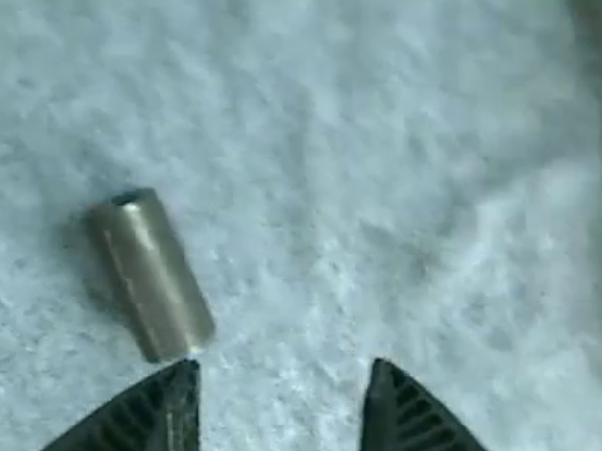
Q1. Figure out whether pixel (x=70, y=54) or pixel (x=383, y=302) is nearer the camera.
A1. Pixel (x=70, y=54)

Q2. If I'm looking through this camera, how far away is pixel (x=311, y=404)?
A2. 16.4 cm

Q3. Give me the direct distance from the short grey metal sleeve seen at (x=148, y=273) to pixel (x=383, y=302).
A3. 5.4 cm

